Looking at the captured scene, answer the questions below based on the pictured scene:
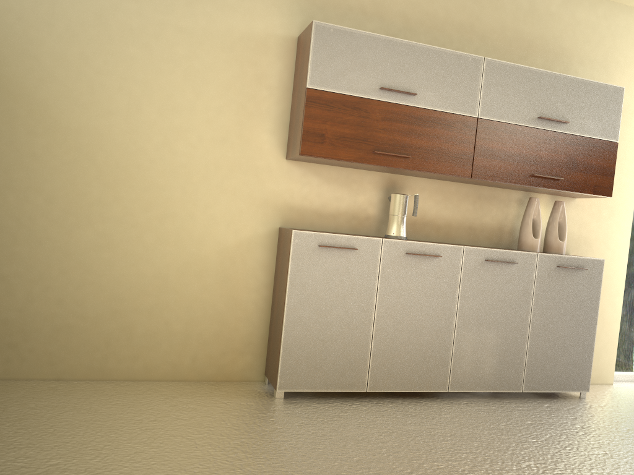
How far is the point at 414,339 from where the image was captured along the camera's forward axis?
11.5 feet

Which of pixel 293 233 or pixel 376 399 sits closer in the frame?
pixel 293 233

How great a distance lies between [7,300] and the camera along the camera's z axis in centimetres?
311

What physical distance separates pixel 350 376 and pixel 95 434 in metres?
1.50

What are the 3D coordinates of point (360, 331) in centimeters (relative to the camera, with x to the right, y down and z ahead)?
(27, 58, 339)

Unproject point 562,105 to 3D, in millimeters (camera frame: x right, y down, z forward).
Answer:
(1670, -899, 3734)

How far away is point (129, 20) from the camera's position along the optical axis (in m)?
3.21

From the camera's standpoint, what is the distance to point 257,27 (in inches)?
135

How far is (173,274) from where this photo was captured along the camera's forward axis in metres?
3.37

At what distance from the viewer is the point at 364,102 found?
130 inches

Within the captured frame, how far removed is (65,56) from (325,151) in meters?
1.58

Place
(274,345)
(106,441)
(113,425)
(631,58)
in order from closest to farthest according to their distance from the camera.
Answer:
(106,441) → (113,425) → (274,345) → (631,58)

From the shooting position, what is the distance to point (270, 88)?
348 cm

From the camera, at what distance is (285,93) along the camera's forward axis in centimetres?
351

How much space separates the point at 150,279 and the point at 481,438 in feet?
6.91

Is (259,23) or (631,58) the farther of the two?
(631,58)

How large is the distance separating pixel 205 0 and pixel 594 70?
295 centimetres

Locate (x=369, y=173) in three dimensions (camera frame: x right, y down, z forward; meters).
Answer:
(0.36, -0.43, 3.72)

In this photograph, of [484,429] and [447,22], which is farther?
[447,22]

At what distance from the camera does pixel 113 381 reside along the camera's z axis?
10.8 feet

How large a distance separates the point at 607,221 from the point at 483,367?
1681mm

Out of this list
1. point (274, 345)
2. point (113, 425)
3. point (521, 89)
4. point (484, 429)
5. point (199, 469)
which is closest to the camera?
point (199, 469)

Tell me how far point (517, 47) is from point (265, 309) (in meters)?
2.62
